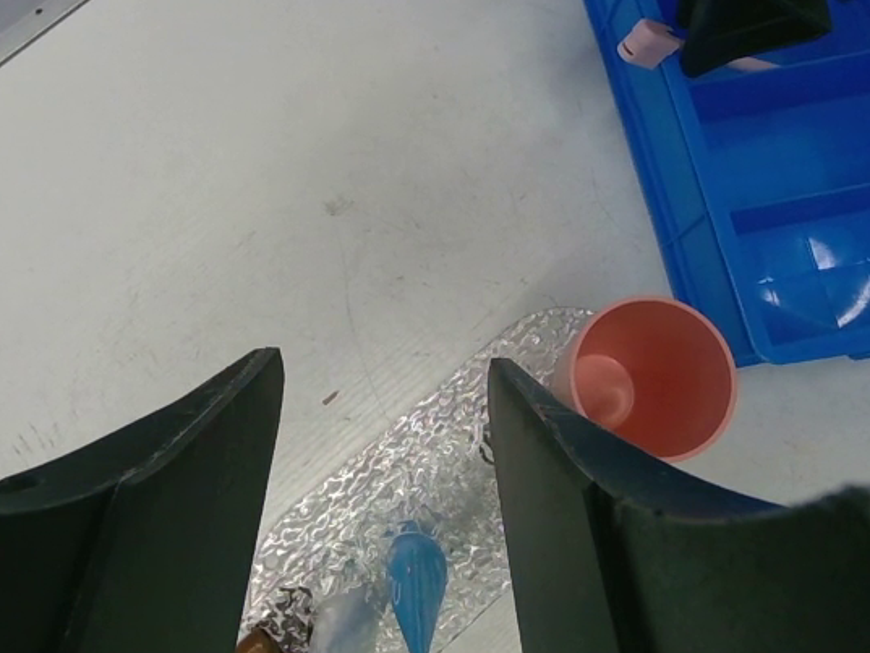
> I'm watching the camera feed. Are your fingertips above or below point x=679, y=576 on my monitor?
Above
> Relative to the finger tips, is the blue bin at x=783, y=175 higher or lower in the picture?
Higher
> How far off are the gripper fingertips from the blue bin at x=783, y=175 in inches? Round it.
Roughly 16 inches
